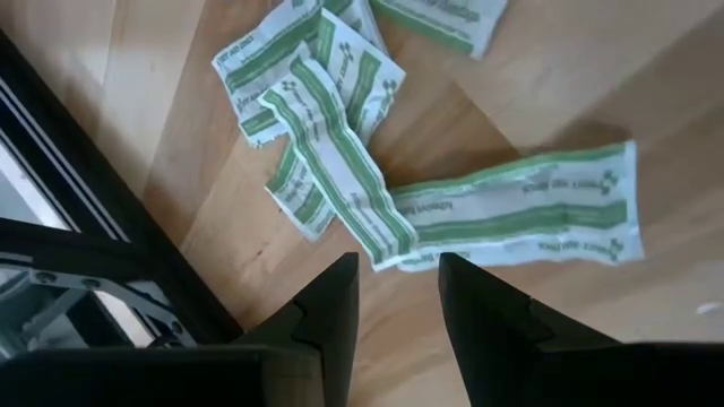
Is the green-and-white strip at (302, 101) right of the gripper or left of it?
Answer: Confirmed: left.
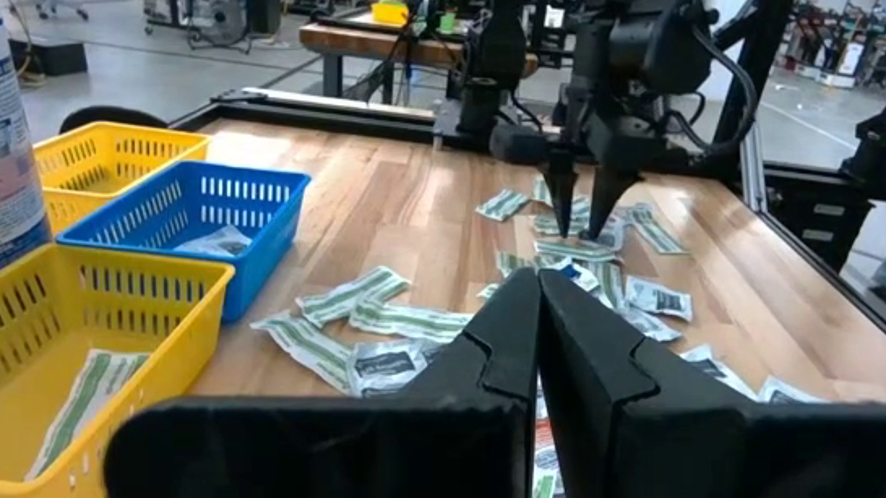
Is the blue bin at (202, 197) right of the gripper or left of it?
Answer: Confirmed: left.
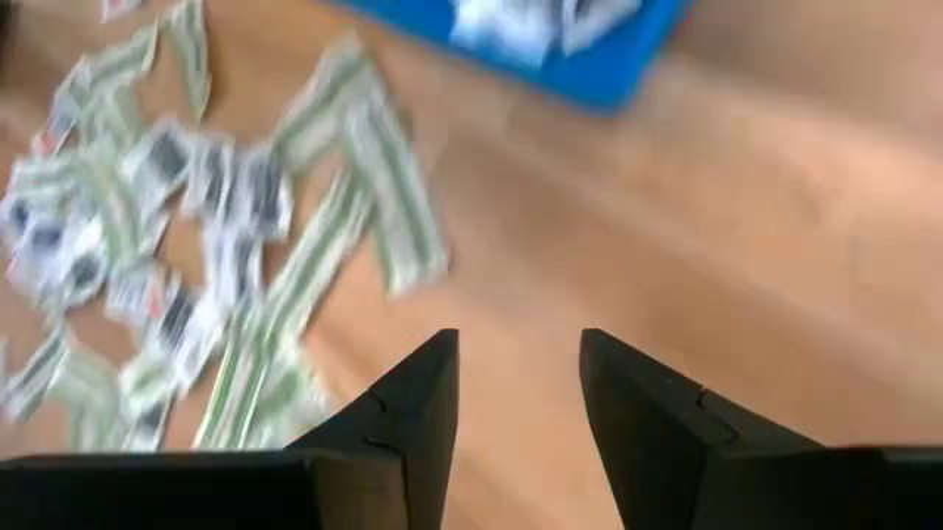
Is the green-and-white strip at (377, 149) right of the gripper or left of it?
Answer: Confirmed: left.
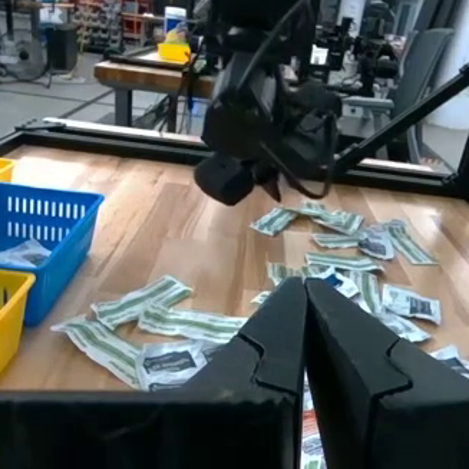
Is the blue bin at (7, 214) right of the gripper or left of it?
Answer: Confirmed: left.
